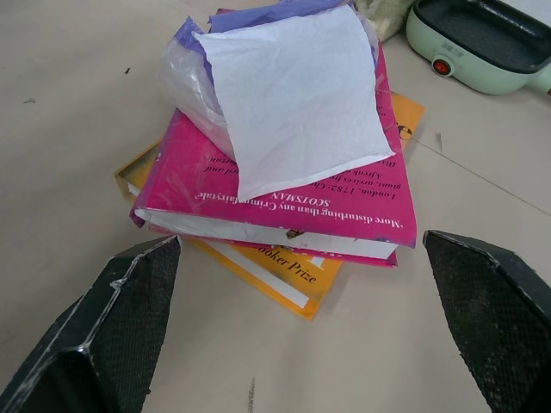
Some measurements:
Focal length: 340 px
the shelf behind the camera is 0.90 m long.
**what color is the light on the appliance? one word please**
red

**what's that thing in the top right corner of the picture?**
a pale green electric pan

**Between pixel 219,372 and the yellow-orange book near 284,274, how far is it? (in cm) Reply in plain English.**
Taking depth into account, the yellow-orange book near 284,274 and pixel 219,372 are 7.0 centimeters apart.

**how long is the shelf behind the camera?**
0.90 m

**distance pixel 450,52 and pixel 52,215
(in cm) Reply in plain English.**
Pixel 450,52 and pixel 52,215 are 44.4 centimeters apart.

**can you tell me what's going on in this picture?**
a gripper is reaching toward a small stack of books with a white cloth or tissue and some plastic packaging on top, with an electric pan off to the side.

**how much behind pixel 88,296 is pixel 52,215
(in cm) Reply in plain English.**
Relative to pixel 88,296, pixel 52,215 is further back by 16.1 centimeters.

